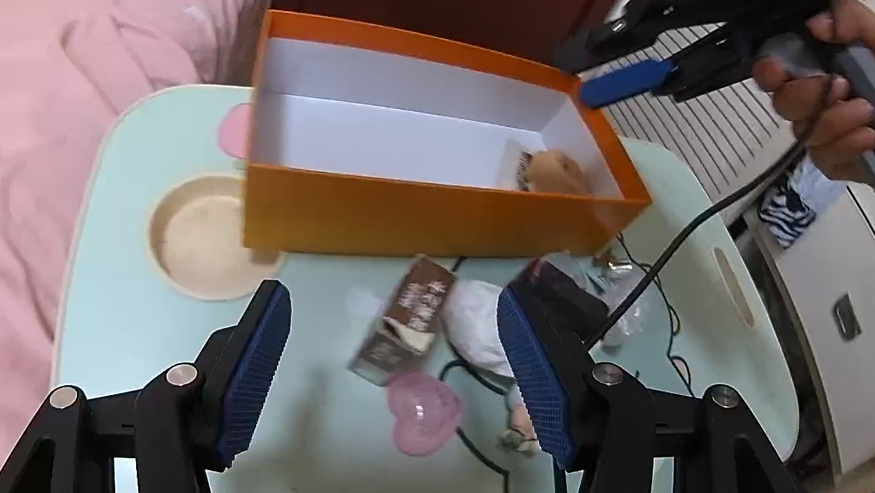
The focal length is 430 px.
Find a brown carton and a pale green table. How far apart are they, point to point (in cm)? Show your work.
Brown carton: pixel (407, 320), depth ≈ 15.4 cm
Pale green table: pixel (136, 312), depth ≈ 17.2 cm
Gap in the image plane ≈ 12.8 cm
Depth gap = 17.2 − 15.4 = 1.8 cm
Straight-line distance = √(gap in the image plane² + depth gap²) = √(12.8² + 1.8²) = 12.9 cm
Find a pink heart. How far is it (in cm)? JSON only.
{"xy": [425, 418], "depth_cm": 17.5}
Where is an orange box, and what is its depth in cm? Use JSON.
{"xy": [436, 208], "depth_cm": 20.1}
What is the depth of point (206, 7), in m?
0.504
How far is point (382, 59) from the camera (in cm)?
27.5
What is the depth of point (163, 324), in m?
0.173
